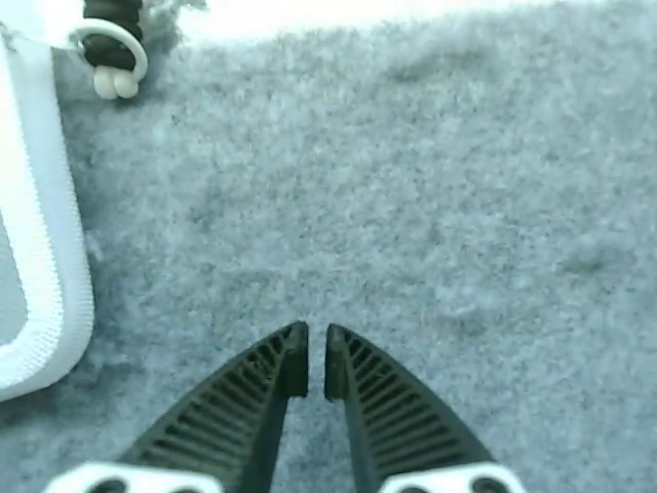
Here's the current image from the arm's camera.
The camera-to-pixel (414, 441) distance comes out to 8.6 cm.
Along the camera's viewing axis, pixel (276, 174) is 14.8 cm out.
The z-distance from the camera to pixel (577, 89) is 14.8 cm.
